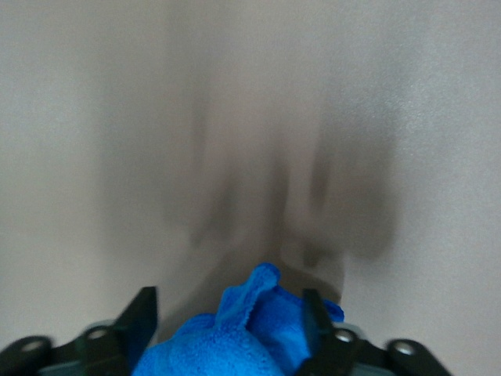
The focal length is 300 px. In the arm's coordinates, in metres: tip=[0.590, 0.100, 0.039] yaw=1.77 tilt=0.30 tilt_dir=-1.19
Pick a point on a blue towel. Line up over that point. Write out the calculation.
Blue towel: at (214, 348)
Spot straight below the gripper: (232, 299)
Error right in the image ~ 0.003 m
Error up in the image ~ -0.007 m
Image right, in the arm's axes = (cos(yaw), sin(yaw)) = (cos(1.77), sin(1.77)) = (-0.198, 0.980)
Image up, in the arm's axes = (-sin(yaw), cos(yaw)) = (-0.980, -0.198)
Move = error right * image right + error up * image up = 0.003 * (-0.198, 0.980) + (-0.007) * (-0.980, -0.198) = (0.006, 0.004) m
Target = tip + move = (0.590, 0.100) + (0.006, 0.004) = (0.596, 0.104) m
Length of the move = sqrt(0.006**2 + 0.004**2) = 0.007 m
Lined up before the move (within 0.02 m)? 0.007 < 0.02, so yes
